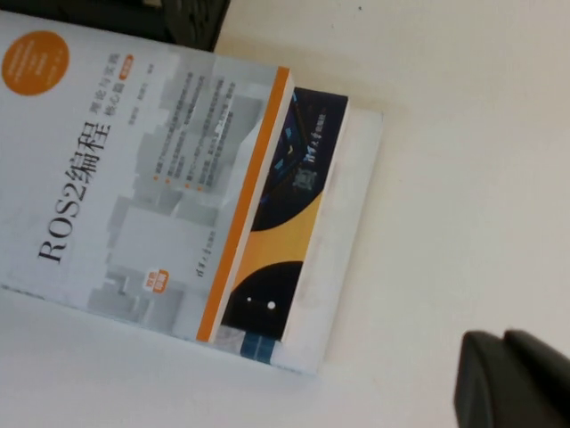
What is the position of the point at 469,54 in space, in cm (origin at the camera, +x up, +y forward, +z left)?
(13.3, 42.3, -14.5)

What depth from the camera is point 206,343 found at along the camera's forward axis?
358 millimetres

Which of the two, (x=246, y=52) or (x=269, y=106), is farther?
(x=246, y=52)

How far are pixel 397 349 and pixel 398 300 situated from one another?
3.4cm

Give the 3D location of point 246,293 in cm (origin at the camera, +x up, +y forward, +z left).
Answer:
(-4.3, 34.3, 2.3)

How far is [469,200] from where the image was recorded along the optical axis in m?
0.392

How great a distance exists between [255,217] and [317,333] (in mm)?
86

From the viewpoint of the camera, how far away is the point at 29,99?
374mm

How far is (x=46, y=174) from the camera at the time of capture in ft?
1.180

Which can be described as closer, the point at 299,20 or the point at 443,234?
the point at 443,234

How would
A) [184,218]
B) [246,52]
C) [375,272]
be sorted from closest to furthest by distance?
[184,218] < [375,272] < [246,52]

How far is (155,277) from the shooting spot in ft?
1.103

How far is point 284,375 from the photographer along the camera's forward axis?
36.8cm

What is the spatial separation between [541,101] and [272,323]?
0.261 meters

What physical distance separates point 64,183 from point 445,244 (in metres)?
0.263

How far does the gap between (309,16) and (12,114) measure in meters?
0.239

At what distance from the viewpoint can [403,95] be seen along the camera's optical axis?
418 millimetres

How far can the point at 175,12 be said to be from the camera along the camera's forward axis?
1.188 ft

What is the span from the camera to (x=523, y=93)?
1.346 feet

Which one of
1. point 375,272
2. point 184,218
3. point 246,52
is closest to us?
point 184,218

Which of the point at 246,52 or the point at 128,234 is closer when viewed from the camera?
the point at 128,234

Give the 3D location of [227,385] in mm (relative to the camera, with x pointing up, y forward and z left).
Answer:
(-109, 369, 38)

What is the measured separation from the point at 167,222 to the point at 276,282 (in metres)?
0.079
